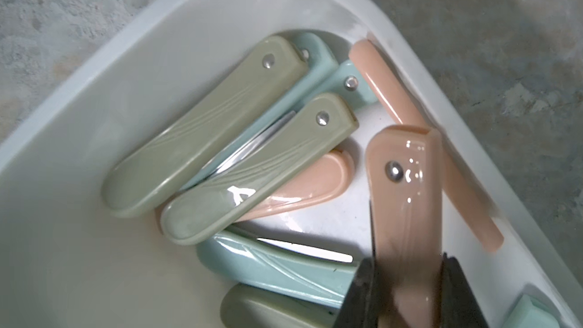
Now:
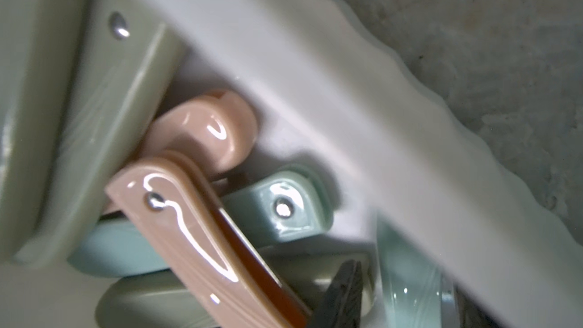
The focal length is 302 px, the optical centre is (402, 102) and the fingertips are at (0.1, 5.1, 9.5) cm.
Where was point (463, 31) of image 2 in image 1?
[500, 149]
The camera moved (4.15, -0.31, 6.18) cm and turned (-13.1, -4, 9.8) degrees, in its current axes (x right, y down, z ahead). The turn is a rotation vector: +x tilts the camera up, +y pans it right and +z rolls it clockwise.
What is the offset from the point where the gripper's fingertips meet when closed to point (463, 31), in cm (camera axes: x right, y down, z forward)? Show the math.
Match in image 1: (500, 149)
Lens distortion: small
Corrected for the turn = (500, 149) rotated by (13.1, 4, -9.8) degrees = (524, 61)
Parallax in x = 524 - 463 = 61 px
Pixels from centre = 524 - 402 = 122 px
Depth = (focal length * move right - pixels from centre * move ahead) / parallax = (302 * 4.15 - 122 * 6.18) / 61 = (1253.3 - 753.96) / 61 = 499.34 / 61 = 8.2 cm
Right of the camera = (x - centre x) * depth / focal length = (463 - 402) * 8.2 / 302 = 1.7 cm
Down from the camera = (y - centre y) * depth / focal length = (31 - 102) * 8.2 / 302 = -1.9 cm
From the fingertips = (right, down, depth) - fingertips = (1.7, -1.9, 8.2) - (0.1, 5.1, 9.5) = (1.6, -7.0, -1.3) cm
Between the fingers? no
